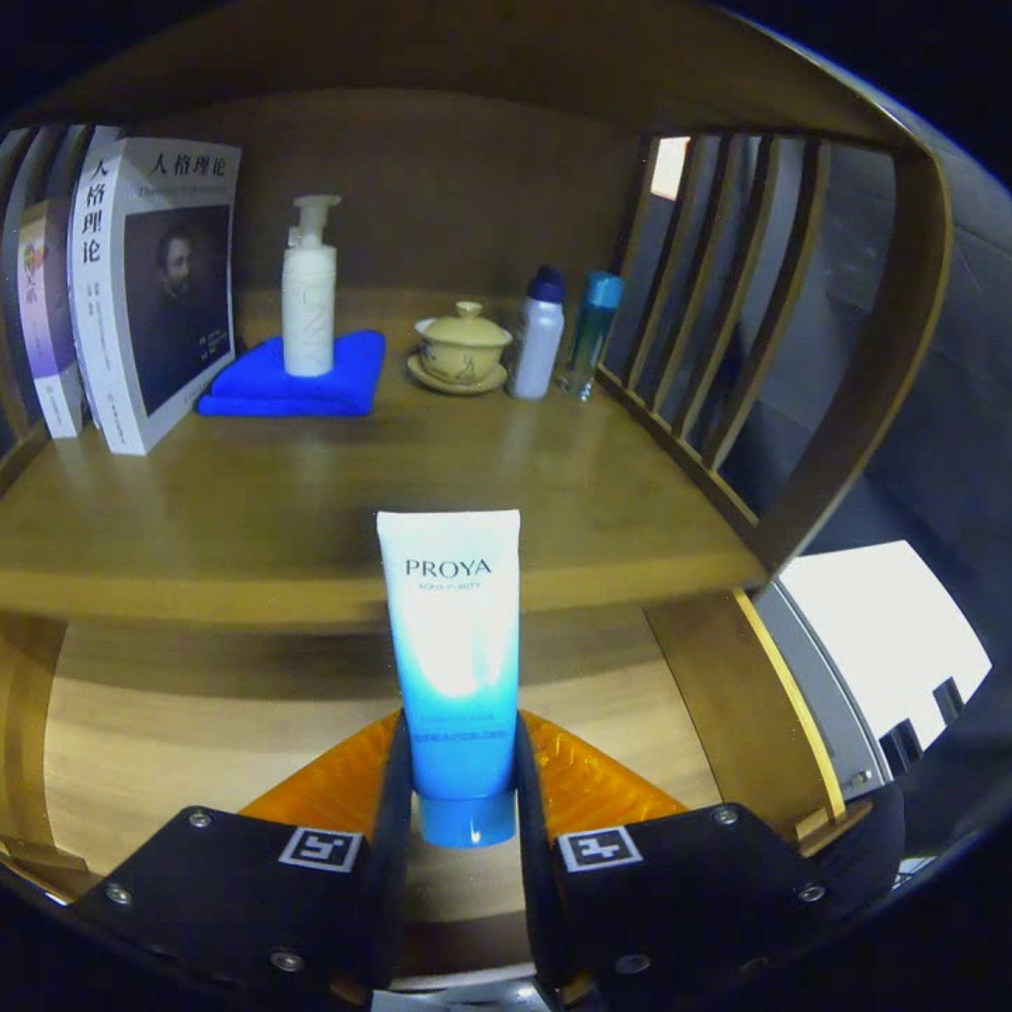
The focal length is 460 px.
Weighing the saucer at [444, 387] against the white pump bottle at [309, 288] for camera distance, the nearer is the white pump bottle.
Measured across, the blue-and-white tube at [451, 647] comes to 0.03 m.
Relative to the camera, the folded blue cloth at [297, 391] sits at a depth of 0.31 m.
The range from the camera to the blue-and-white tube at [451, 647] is 0.12 m.
